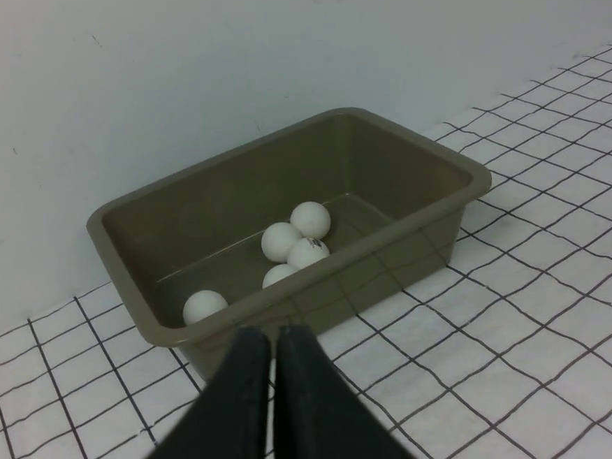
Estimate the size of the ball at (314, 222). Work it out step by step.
Actual span ≈ 3.9 cm
Endpoints: (297, 205), (326, 234)
Apparent span = sqrt((326 - 297)^2 + (234 - 205)^2) = 41 px
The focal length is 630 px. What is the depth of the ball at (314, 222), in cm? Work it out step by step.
Depth = focal length * actual span / apparent span = 630 * 3.9 / 41 = 59.9 cm
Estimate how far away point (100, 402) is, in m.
0.509
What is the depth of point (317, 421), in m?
0.082
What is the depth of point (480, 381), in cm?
45.0
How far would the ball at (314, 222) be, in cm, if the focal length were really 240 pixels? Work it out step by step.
Depth = focal length * actual span / apparent span = 240 * 3.9 / 41 = 22.8 cm
